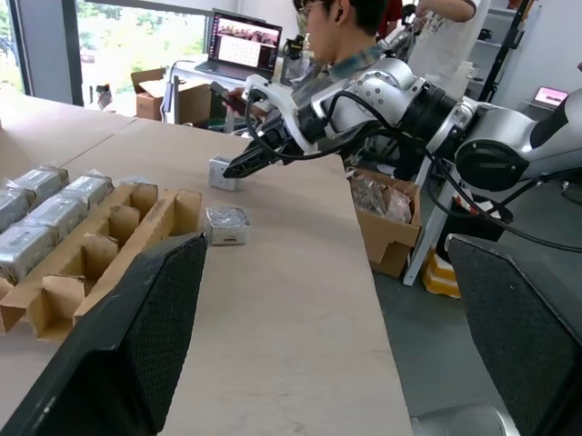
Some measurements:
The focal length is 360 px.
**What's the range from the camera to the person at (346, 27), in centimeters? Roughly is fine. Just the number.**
85

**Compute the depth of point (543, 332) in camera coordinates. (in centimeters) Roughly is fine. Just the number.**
6

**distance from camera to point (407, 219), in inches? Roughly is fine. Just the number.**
64

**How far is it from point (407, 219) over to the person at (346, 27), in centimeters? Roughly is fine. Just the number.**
99

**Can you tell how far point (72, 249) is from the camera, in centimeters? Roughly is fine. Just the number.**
27

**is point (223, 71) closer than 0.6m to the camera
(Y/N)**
N

